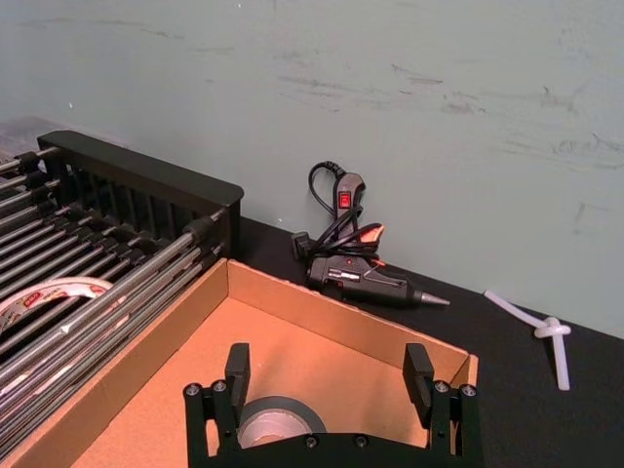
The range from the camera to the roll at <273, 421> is 21.7 centimeters.
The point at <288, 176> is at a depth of 38.5 centimeters.
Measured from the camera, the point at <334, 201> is 34.2 centimeters away.
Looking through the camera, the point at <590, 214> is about 29.1 centimeters away.
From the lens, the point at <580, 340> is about 32.9 centimeters away.
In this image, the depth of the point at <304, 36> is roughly 30.8 centimeters.
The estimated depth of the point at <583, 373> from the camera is 30.0 centimeters.
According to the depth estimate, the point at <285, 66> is 32.8 centimeters from the camera.
